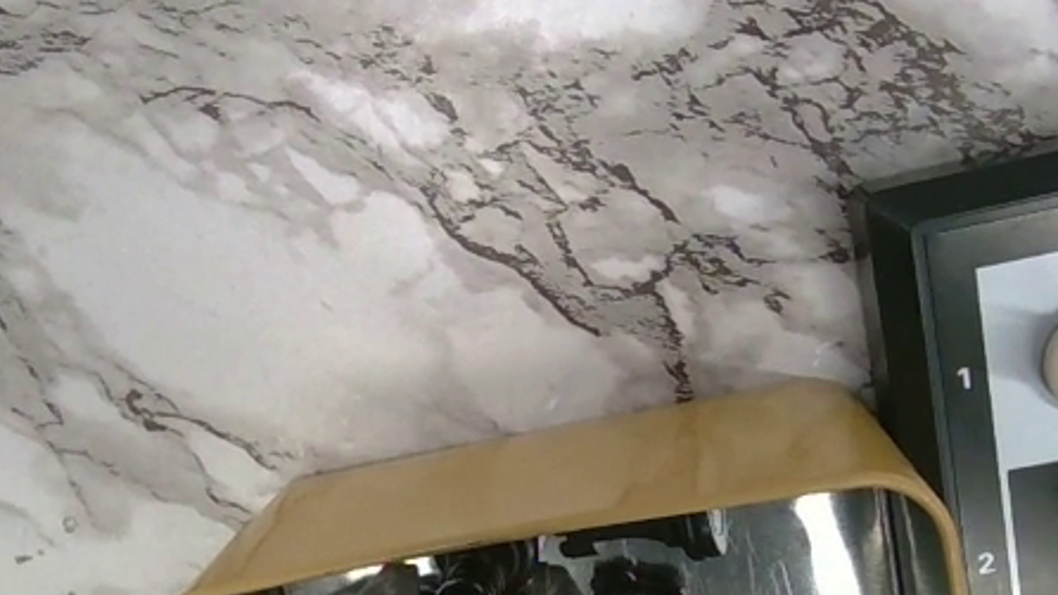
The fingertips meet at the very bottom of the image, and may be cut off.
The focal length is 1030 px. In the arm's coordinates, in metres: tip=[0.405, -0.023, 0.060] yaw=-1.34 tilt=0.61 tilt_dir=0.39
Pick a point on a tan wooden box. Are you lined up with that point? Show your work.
Tan wooden box: pixel (577, 468)
Going straight down, the gripper lands at: (507, 496)
Gap right in the picture ~ 0.014 m
Gap up in the picture ~ 0.013 m
Picture right, in the arm's axes = (cos(yaw), sin(yaw)) = (cos(-1.34), sin(-1.34)) = (0.229, -0.973)
Picture up, in the arm's axes = (-sin(yaw), cos(yaw)) = (0.973, 0.229)
Move = gap right * picture right + gap up * picture up = 0.014 * (0.229, -0.973) + 0.013 * (0.973, 0.229) = (0.016, -0.011) m
Goal = tip + move = (0.405, -0.023) + (0.016, -0.011) = (0.421, -0.034) m
Length of the move = sqrt(0.016**2 + (-0.011)**2) = 0.019 m
Lined up (within 0.02 m)? 0.019 < 0.02, so yes
